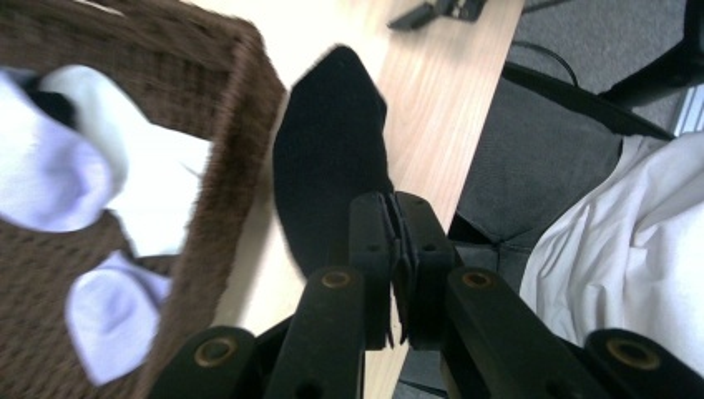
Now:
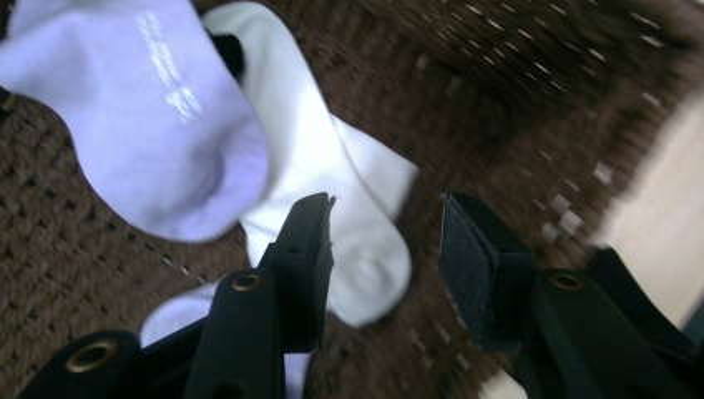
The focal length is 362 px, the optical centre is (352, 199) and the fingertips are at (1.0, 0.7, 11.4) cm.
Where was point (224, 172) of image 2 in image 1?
[81, 178]
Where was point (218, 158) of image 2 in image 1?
[72, 170]
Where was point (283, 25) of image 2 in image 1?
[102, 75]
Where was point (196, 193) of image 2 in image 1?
[63, 196]
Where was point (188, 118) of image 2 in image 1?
[30, 149]
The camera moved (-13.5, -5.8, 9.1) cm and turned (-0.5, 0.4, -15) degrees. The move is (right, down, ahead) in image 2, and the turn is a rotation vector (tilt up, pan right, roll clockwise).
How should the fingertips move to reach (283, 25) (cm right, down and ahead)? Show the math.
In image 1: (102, 75)
Lens distortion: small
With the camera's turn undone = (102, 75) rotated by (0.5, -0.4, 15) degrees = (139, 10)
Parallax in x = 139 - 283 = -144 px
Pixels from centre = 139 - 352 = -213 px
Depth = (focal length · move right - pixels from centre · move ahead) / parallax = (362 · (-13.5) - (-213) · 9.1) / (-144) = (-4887 - (-1938.3)) / (-144) = -2948.7 / (-144) = 20.5 cm
Right of the camera = (x - centre x) · depth / focal length = (283 - 352) · 20.5 / 362 = -3.9 cm
Down from the camera = (y - centre y) · depth / focal length = (25 - 199) · 20.5 / 362 = -9.9 cm
Offset = (right, down, depth) - fingertips = (-3.9, -9.9, 20.5) - (1.0, 0.7, 11.4) = (-4.9, -10.6, 9.1) cm
If I closed now, would that point be between the fingertips? no
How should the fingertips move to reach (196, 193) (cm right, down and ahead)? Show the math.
In image 1: (63, 196)
Lens distortion: small
With the camera's turn undone = (63, 196) rotated by (0.5, -0.4, 15) degrees = (70, 117)
Parallax in x = 70 - 196 = -126 px
Pixels from centre = 70 - 352 = -282 px
Depth = (focal length · move right - pixels from centre · move ahead) / parallax = (362 · (-13.5) - (-282) · 9.1) / (-126) = (-4887 - (-2566.2)) / (-126) = -2320.8 / (-126) = 18.4 cm
Right of the camera = (x - centre x) · depth / focal length = (196 - 352) · 18.4 / 362 = -7.9 cm
Down from the camera = (y - centre y) · depth / focal length = (193 - 199) · 18.4 / 362 = -0.3 cm
Offset = (right, down, depth) - fingertips = (-7.9, -0.3, 18.4) - (1.0, 0.7, 11.4) = (-8.9, -1.0, 7.0) cm
If I closed now, would that point be between the fingertips? no
